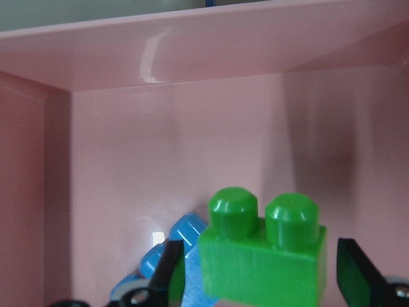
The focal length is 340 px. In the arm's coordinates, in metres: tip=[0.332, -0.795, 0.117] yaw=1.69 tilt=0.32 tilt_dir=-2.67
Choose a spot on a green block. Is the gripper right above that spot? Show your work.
Green block: at (266, 252)
Going straight down, the gripper lands at: (259, 253)
Offset right in the picture ≈ 0.003 m
Offset up in the picture ≈ 0.003 m
Picture right, in the arm's axes = (cos(yaw), sin(yaw)) = (cos(1.69), sin(1.69)) = (-0.119, 0.993)
Picture up, in the arm's axes = (-sin(yaw), cos(yaw)) = (-0.993, -0.119)
Move = offset right × picture right + offset up × picture up = 0.003 × (-0.119, 0.993) + 0.003 × (-0.993, -0.119) = (-0.003, 0.003) m
Goal = tip + move = (0.332, -0.795) + (-0.003, 0.003) = (0.329, -0.792) m
Distance to move = √((-0.003)² + 0.003²) = 0.004 m
Lined up (within 0.02 m)? 0.004 < 0.02, so yes
